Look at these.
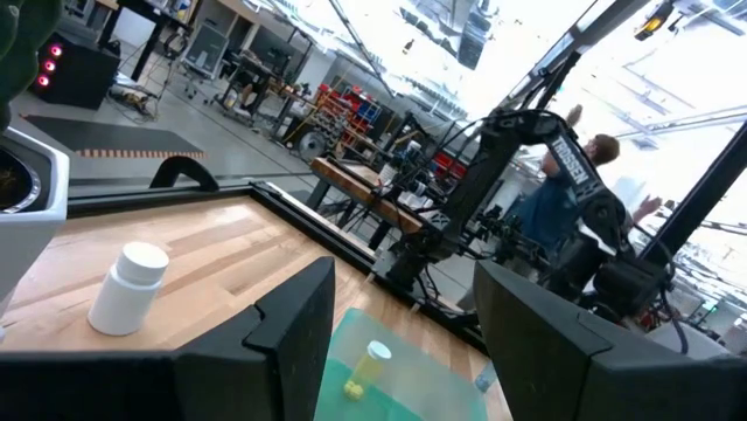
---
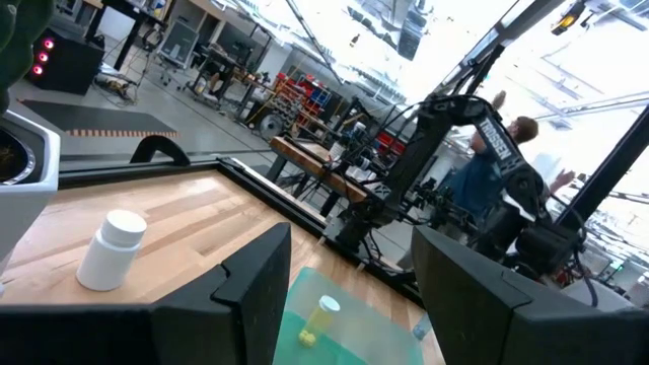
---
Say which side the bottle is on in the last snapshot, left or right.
left
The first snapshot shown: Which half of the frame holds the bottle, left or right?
left
